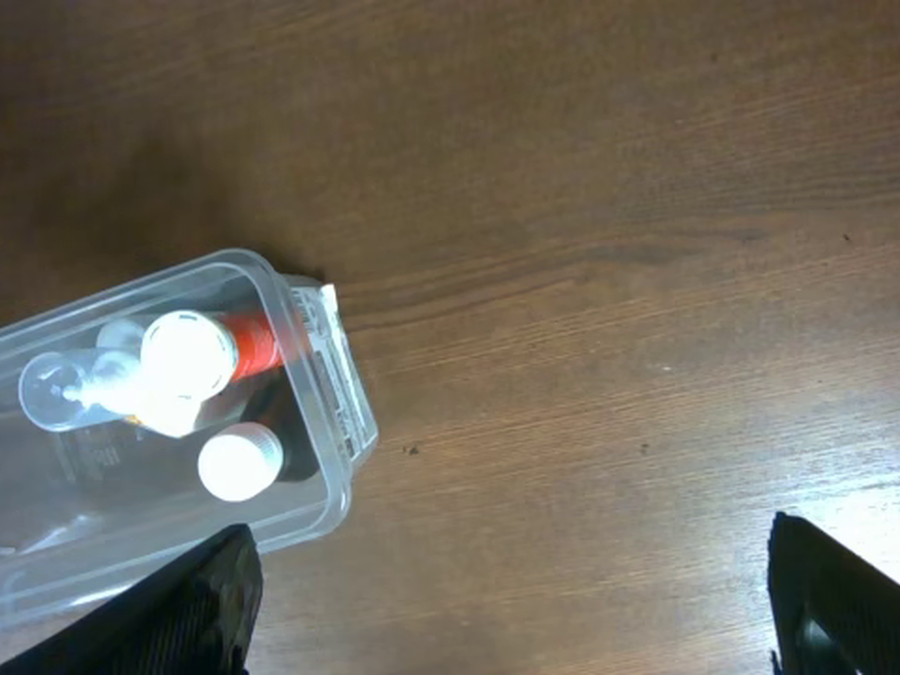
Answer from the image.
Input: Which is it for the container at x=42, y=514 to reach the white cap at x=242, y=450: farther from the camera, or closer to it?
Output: closer
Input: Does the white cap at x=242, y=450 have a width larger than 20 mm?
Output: yep
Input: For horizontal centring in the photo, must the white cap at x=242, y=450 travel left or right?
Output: right
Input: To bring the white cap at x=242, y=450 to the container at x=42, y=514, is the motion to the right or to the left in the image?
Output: left
